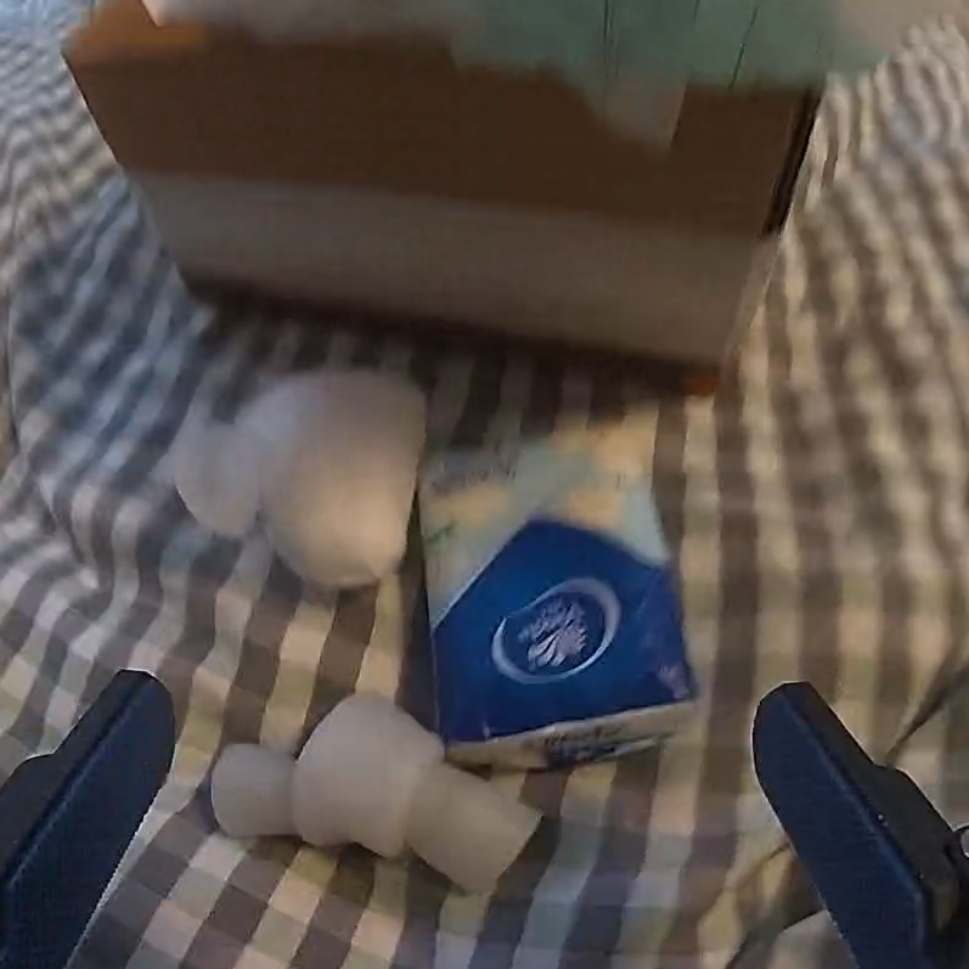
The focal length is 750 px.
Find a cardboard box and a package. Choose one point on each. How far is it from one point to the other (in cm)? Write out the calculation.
Cardboard box: at (383, 179), depth: about 16.5 cm
Package: at (552, 596), depth: about 15.0 cm
Difference across the image: about 10.0 cm
Depth difference = 16.5 - 15.0 = 1.5 cm
Straight-line distance = sqrt(difference across the image^2 + depth difference^2) = sqrt(10.0^2 + 1.5^2) = 10.1 cm
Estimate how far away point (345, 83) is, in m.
0.142
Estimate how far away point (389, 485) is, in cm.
16.5
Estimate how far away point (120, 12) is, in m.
0.164
